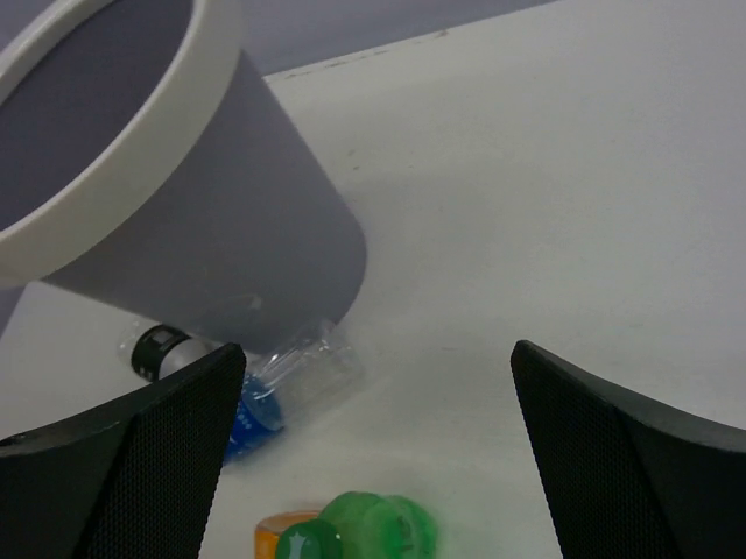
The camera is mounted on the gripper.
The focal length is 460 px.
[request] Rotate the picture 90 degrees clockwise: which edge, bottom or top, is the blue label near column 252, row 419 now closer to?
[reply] top
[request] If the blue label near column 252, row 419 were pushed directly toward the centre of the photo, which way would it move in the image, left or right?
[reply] right
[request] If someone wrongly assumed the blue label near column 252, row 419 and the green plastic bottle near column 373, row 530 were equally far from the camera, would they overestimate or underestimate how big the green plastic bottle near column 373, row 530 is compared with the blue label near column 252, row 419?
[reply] overestimate
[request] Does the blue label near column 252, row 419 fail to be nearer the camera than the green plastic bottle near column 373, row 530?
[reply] yes
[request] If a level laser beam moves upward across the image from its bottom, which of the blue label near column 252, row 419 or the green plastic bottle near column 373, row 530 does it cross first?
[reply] the green plastic bottle
